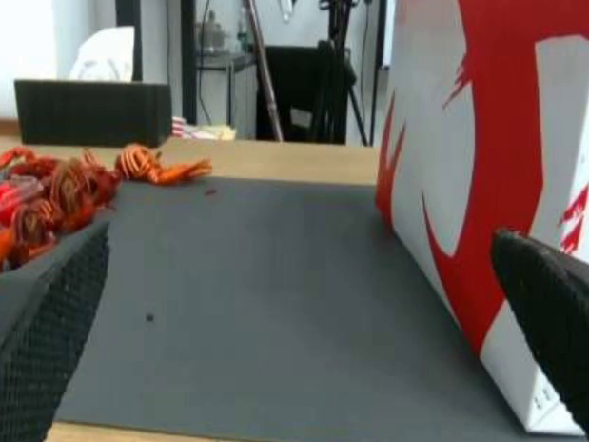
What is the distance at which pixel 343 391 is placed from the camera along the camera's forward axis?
24.2cm

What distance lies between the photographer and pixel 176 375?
0.803 feet

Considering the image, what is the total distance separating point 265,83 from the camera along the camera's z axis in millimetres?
2677

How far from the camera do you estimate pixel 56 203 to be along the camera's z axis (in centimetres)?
42.2

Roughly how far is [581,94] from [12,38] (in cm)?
84.9

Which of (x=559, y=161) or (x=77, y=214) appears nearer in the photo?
(x=559, y=161)

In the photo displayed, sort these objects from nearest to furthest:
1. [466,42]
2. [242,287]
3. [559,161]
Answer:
[559,161], [466,42], [242,287]

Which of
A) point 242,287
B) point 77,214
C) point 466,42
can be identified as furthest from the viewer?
point 77,214

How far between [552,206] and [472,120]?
0.224 feet

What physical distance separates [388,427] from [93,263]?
0.158 metres

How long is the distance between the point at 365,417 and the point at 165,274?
185 mm

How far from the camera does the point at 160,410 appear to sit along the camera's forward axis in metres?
0.221

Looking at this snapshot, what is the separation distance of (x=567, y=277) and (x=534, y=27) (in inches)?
5.71

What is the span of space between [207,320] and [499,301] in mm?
168

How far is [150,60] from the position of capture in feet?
3.572

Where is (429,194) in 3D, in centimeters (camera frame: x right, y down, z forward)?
(8.8, -1.3, 31.0)

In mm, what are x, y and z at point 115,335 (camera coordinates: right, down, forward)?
(-109, 53, 273)

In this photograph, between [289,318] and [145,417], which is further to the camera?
[289,318]

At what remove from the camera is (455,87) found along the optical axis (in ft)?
0.897

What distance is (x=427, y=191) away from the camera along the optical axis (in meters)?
0.313

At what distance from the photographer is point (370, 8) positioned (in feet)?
8.349

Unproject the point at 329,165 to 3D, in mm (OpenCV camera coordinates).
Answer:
(51, -61, 688)
